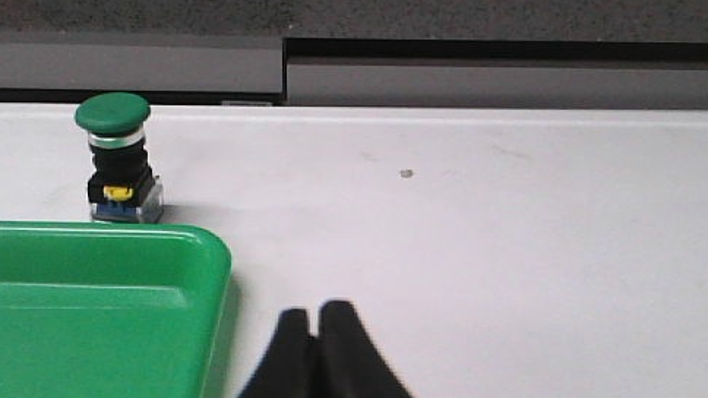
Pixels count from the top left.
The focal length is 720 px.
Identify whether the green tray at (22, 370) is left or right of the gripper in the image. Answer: left
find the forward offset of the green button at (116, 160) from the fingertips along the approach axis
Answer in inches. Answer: approx. 10.1 in
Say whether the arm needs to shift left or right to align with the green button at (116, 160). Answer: left
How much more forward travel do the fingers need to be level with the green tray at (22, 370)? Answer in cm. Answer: approx. 17.2 cm
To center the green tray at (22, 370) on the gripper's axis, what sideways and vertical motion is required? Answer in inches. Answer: 5.2 in left, then 5.1 in down
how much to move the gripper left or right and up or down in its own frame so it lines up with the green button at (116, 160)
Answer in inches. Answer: 4.2 in left, then 2.4 in down
